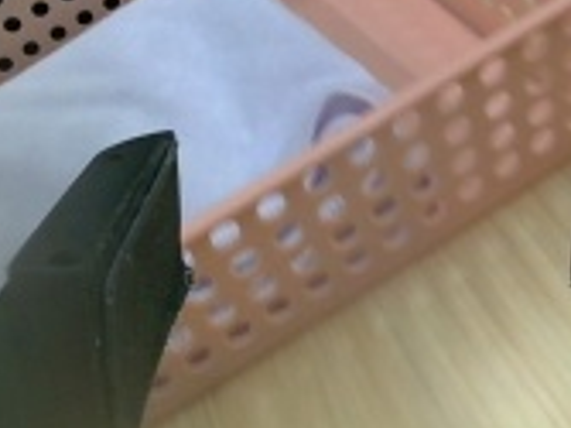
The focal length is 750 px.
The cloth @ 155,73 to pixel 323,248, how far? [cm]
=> 12.6 cm
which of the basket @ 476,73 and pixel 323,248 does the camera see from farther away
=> pixel 323,248
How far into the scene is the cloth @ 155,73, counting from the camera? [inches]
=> 12.5 in
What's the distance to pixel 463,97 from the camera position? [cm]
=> 21.4 cm
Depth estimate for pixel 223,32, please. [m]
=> 0.316 m
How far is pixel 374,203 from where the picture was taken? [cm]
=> 23.3 cm
